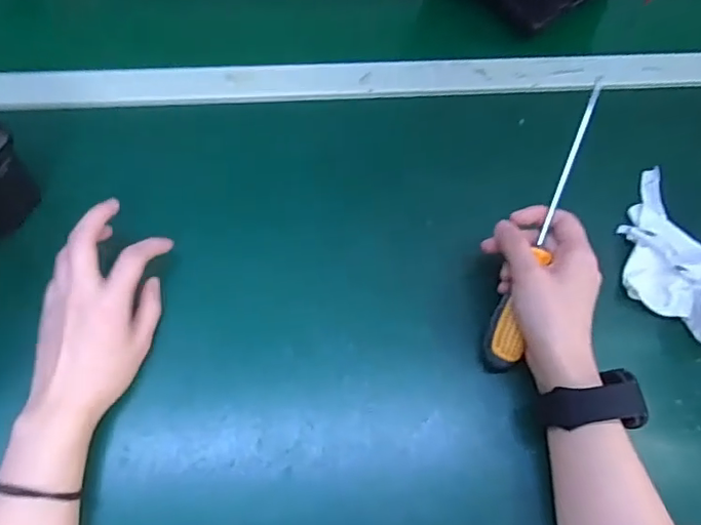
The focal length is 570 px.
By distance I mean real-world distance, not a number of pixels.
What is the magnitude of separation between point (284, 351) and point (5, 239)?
0.243 metres

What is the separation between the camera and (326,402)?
0.435 m

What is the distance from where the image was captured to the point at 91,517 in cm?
37.4

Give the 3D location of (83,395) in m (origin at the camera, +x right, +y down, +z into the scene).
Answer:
(-0.181, 0.090, 0.368)

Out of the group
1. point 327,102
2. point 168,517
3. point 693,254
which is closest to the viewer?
point 168,517

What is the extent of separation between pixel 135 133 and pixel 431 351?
1.142 feet

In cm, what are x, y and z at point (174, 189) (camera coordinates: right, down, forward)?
(-18.0, -7.4, 56.0)

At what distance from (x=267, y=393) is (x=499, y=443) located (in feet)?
0.569

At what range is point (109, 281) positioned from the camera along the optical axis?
0.397 meters

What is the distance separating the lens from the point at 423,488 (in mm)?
413

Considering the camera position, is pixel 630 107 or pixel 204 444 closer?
pixel 204 444

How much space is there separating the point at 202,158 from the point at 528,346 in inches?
13.84

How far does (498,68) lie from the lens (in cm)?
58.9

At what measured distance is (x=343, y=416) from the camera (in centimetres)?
43.1

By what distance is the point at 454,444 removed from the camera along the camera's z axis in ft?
1.415

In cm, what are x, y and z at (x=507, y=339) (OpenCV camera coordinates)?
(11.4, 5.7, 43.9)

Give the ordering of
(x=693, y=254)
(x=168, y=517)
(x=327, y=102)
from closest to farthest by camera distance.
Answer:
(x=168, y=517), (x=693, y=254), (x=327, y=102)

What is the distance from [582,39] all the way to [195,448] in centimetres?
65.2

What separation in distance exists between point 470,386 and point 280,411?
14.7 cm

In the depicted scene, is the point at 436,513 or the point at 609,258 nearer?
the point at 436,513

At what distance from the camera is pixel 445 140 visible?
56.5 cm

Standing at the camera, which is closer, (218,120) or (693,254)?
(693,254)

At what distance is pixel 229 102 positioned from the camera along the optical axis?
54.6 centimetres
